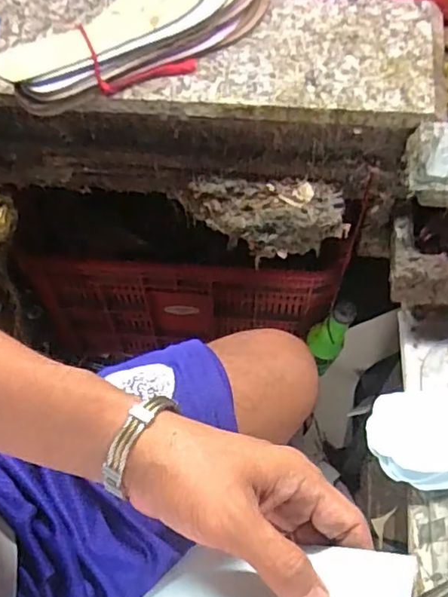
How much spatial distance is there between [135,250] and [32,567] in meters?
0.559

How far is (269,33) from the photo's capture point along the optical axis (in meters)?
0.608

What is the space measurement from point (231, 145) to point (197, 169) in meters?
0.044

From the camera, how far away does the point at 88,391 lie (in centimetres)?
31.4

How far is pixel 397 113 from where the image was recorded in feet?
1.795

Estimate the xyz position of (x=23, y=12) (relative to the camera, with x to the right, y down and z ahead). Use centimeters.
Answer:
(-20.1, -28.0, 63.6)

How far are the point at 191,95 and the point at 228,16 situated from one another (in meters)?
0.087

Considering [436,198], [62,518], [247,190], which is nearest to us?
[62,518]

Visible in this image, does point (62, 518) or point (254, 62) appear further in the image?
point (254, 62)

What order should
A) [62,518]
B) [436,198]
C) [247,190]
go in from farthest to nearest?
[247,190]
[436,198]
[62,518]

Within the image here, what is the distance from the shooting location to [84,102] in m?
0.568

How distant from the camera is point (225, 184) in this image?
2.029 ft

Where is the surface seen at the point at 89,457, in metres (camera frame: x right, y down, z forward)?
(-0.075, 0.089, 0.309)

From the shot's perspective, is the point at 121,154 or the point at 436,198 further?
the point at 121,154

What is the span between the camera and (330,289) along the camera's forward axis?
2.924 ft

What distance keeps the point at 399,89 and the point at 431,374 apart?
273 mm

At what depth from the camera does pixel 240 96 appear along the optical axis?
567 millimetres

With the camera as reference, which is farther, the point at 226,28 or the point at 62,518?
the point at 226,28

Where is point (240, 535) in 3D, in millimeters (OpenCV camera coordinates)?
(8, 113, 258)

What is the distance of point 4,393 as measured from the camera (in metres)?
0.321

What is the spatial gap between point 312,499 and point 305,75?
423mm

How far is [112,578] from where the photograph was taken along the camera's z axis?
453 mm

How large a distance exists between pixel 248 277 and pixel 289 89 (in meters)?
0.349
